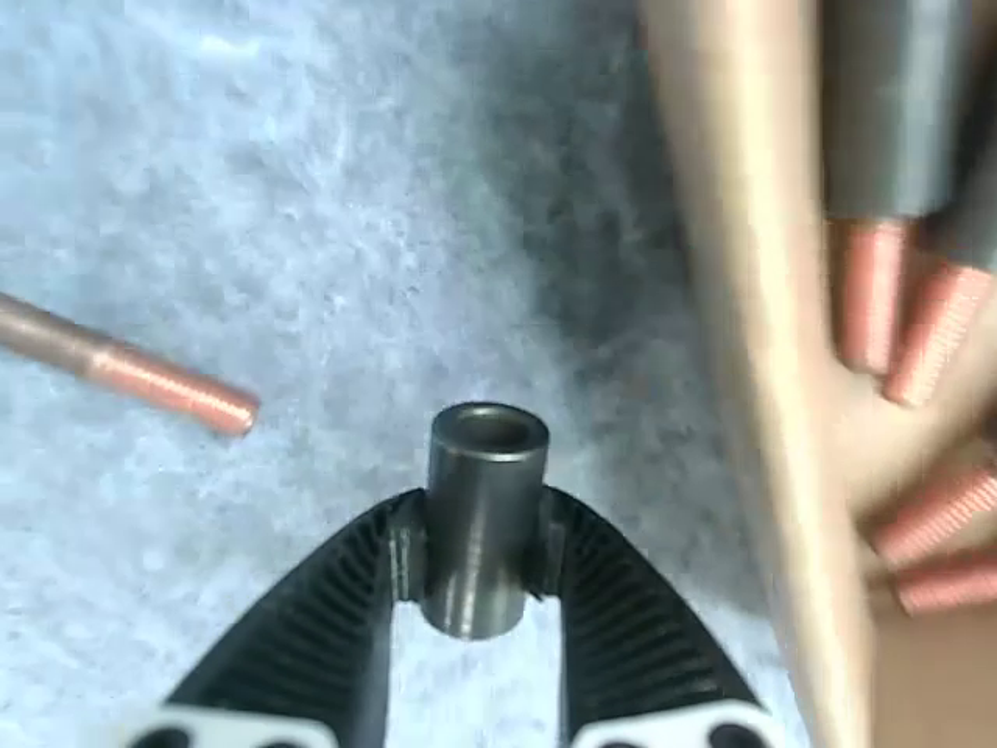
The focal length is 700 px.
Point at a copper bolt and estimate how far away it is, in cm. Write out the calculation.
Position in the image: (137, 376)
Edge pixels: (114, 391), (133, 344)
Span in pixels = √((133 - 114)² + (391 - 344)²) = 51 px
Real span ≈ 1.0 cm
Depth = focal length · real span / span in pixels = 700 · 1.0 / 51 = 13.7 cm
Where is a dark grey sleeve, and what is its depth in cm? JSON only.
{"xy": [486, 465], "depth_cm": 10.0}
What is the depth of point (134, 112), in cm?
11.6
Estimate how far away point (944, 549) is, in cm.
14.9
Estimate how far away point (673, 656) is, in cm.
8.5
